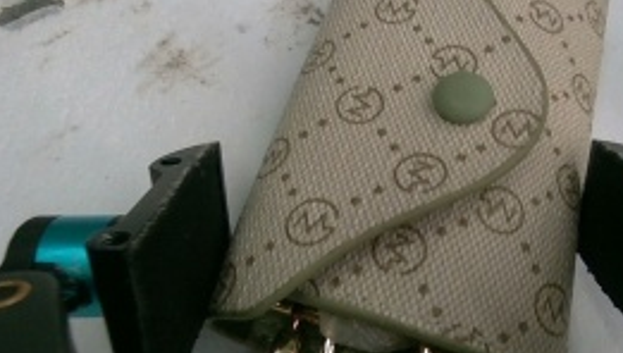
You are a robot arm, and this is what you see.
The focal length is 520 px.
Can you tell if pixel column 225, row 304 is closer to the camera than pixel column 607, row 44? Write 1 for yes and 0 for no.
1
Pixel column 574, row 160 is how far from the camera?
Around 0.088 metres.
Camera distance of pixel column 275, row 20?
Its depth is about 0.142 metres.
Compared with pixel column 325, row 139, is pixel column 130, row 273 closer to the camera? Write 1 for yes and 0 for no.
1
dist pixel column 574, row 160 to pixel column 225, row 304?
~0.064 metres
